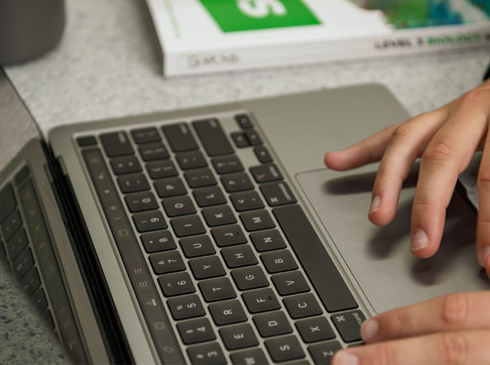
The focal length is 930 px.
The keyboard key @ (315, 258) has a depth from the camera of 0.629 m.
In camera coordinates, point (9, 107) has a depth of 0.670 m.
Comparing point (189, 295) with the shift key @ (213, 137), the object at greater depth is the shift key @ (213, 137).
The distance of the keyboard key @ (315, 258) from the shift key @ (213, 137) is about 0.145 m.
Along the camera's viewing axis, point (180, 123) is 0.730 m out.
The range from the camera to point (315, 187) is 0.687 m.
Between point (189, 295) and point (180, 123), the distance is 0.176 m.
